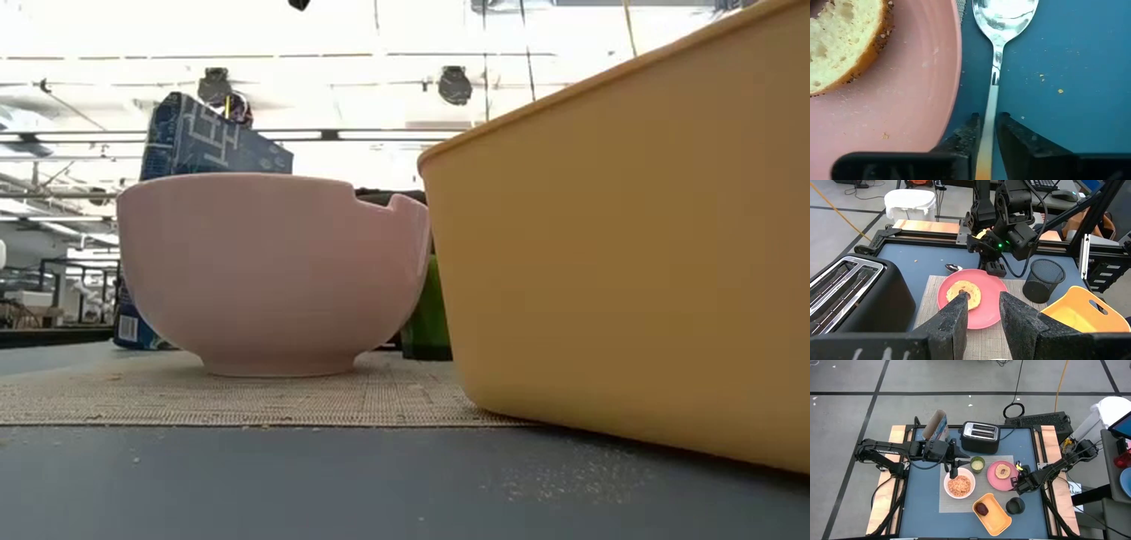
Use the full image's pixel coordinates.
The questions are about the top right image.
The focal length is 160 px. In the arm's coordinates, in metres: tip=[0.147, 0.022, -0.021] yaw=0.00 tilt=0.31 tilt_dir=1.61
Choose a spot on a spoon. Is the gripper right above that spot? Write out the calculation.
Spoon: pixel (1003, 20)
Spot straight below the gripper: (987, 118)
Gap right in the picture ≈ 0.009 m
Gap up in the picture ≈ 0.064 m
Picture right, in the arm's axes = (cos(yaw), sin(yaw)) = (cos(0.00), sin(0.00)) = (1.000, 0.000)
Picture up, in the arm's axes = (-sin(yaw), cos(yaw)) = (0.000, 1.000)
Move = gap right × picture right + gap up × picture up = 0.009 × (1.000, 0.000) + 0.064 × (0.000, 1.000) = (0.009, 0.064) m
Goal = tip + move = (0.147, 0.022) + (0.009, 0.064) = (0.156, 0.086) m
Distance to move = √(0.009² + 0.064²) = 0.065 m
Lined up (within 0.02 m)? 0.065 ≥ 0.02, so no
